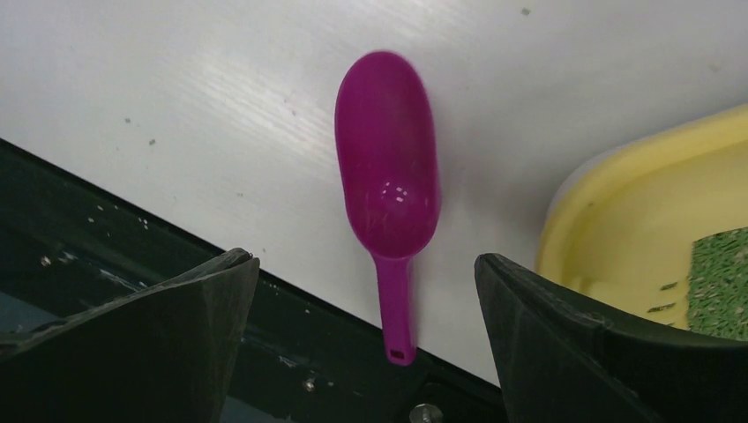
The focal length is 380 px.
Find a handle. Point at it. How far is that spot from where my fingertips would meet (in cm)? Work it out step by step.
Where the fingertips would meet: pixel (364, 256), depth ~ 14.9 cm
Handle: pixel (393, 269), depth ~ 24.4 cm
Forward = object depth - fingertip depth = 24.4 - 14.9 = 9.5 cm
Right of the fingertips ~ 1.7 cm
Down from the fingertips ~ 2.0 cm
Straight-line distance = sqrt(forward**2 + right**2 + down**2) = sqrt(9.5**2 + 1.7**2 + 2.0**2) = 9.9 cm
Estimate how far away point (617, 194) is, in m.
0.168
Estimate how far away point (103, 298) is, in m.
0.322
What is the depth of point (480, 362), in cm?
31.5
